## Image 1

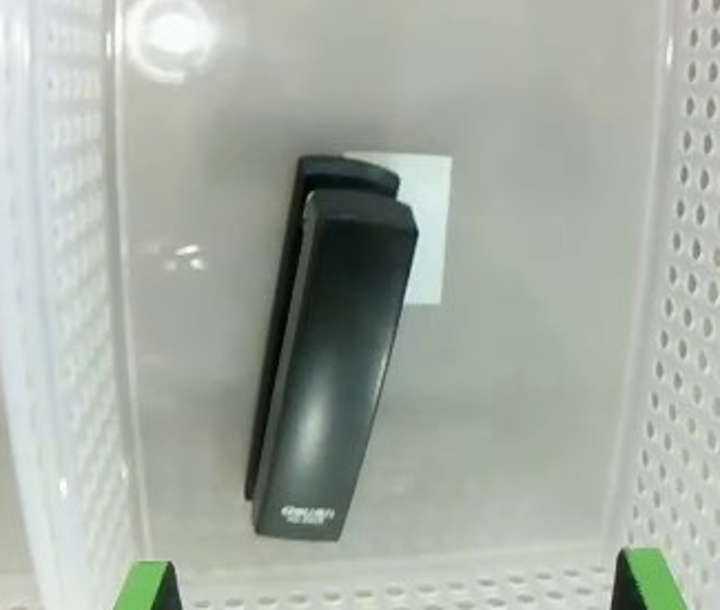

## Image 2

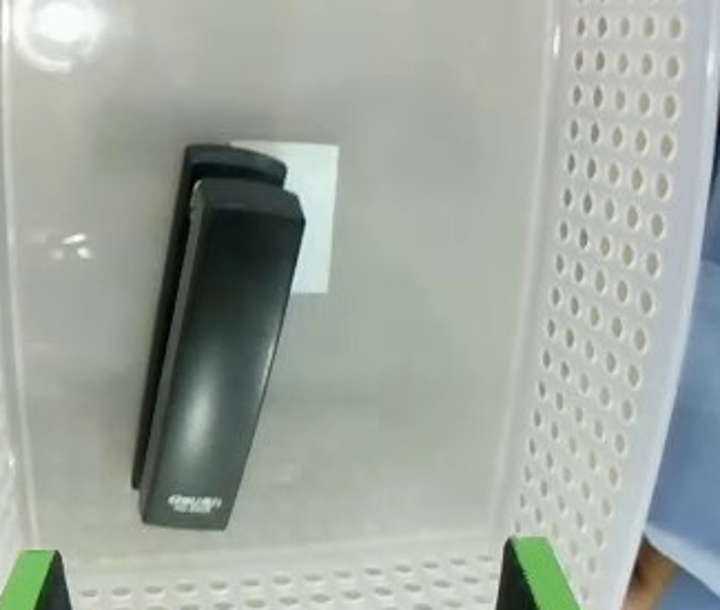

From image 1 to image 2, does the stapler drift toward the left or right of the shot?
Left
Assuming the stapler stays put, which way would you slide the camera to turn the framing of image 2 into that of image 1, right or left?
Left
